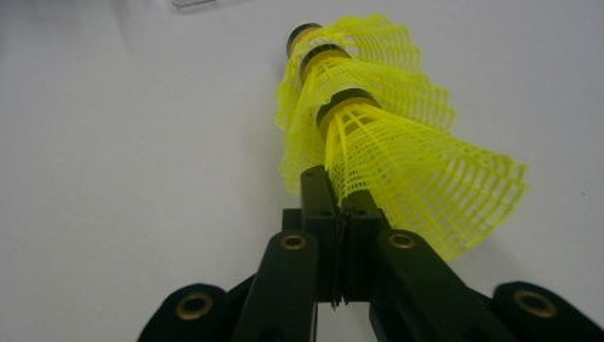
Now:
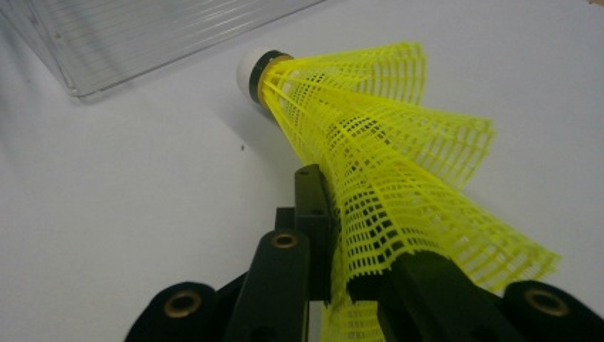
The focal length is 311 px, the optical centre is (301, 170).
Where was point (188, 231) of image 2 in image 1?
[239, 108]
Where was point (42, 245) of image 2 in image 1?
[139, 97]
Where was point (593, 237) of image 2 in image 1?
[564, 180]
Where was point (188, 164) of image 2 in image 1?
[248, 66]
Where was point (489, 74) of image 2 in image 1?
[525, 45]
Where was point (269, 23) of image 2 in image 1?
out of view
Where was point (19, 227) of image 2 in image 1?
[126, 84]
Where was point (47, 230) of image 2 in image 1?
[144, 89]
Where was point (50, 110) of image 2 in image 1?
[155, 13]
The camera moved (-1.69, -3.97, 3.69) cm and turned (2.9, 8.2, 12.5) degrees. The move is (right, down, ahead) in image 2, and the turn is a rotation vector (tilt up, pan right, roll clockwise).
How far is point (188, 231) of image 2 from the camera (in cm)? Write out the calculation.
In image 1: (239, 108)
Lens distortion: small
Corrected for the turn = (239, 108) rotated by (-2.9, -8.2, -12.5) degrees = (181, 142)
Parallax in y = 142 - 231 = -89 px
Pixels from centre = 142 - 170 = -28 px
Depth = (focal length * move down - pixels from centre * move ahead) / parallax = (311 * (-3.97) - (-28) * 3.69) / (-89) = (-1234.67 - (-103.32)) / (-89) = -1131.35 / (-89) = 12.7 cm
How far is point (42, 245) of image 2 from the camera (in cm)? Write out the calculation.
In image 1: (139, 97)
Lens distortion: small
Corrected for the turn = (139, 97) rotated by (-2.9, -8.2, -12.5) degrees = (68, 152)
Parallax in y = 152 - 245 = -93 px
Pixels from centre = 152 - 170 = -18 px
Depth = (focal length * move down - pixels from centre * move ahead) / parallax = (311 * (-3.97) - (-18) * 3.69) / (-93) = (-1234.67 - (-66.42)) / (-93) = -1168.25 / (-93) = 12.6 cm
